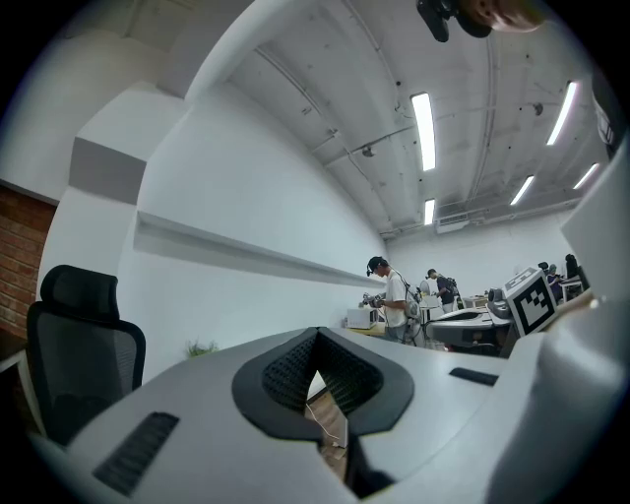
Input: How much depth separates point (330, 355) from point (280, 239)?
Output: 105.0 centimetres
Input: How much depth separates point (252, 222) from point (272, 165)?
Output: 27.1 centimetres
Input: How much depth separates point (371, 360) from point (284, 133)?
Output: 145.5 centimetres
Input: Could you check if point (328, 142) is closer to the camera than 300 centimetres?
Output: Yes
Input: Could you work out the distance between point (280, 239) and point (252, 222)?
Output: 25.8 centimetres
